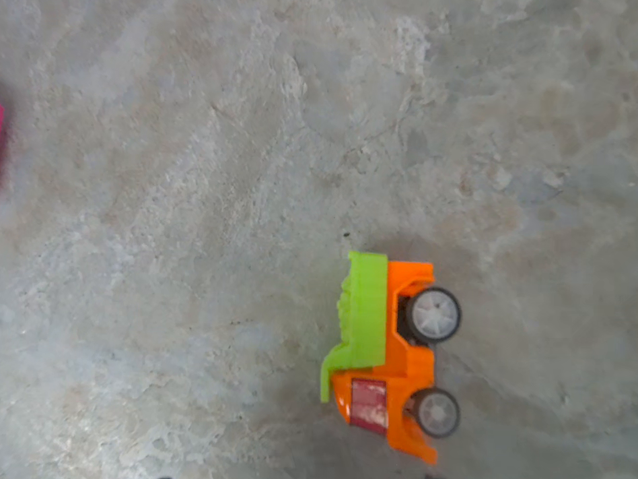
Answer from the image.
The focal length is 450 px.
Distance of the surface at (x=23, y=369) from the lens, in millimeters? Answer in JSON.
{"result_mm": 139}
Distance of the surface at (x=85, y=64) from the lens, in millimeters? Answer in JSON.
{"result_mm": 151}
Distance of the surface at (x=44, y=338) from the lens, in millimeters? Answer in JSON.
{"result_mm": 140}
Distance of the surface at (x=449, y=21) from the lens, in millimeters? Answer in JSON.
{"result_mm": 155}
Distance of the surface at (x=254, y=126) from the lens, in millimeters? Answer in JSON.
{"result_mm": 149}
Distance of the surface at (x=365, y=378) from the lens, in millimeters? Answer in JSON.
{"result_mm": 116}
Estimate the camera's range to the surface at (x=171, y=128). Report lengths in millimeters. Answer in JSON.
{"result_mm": 149}
